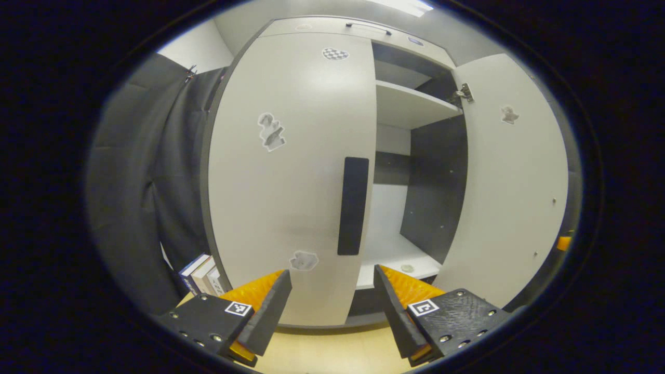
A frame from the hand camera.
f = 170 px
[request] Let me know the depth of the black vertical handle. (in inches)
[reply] About 8.9 inches.
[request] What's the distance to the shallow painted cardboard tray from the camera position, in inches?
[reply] Can't see any shallow painted cardboard tray.
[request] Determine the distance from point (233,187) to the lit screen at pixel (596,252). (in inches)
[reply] No lit screen visible.
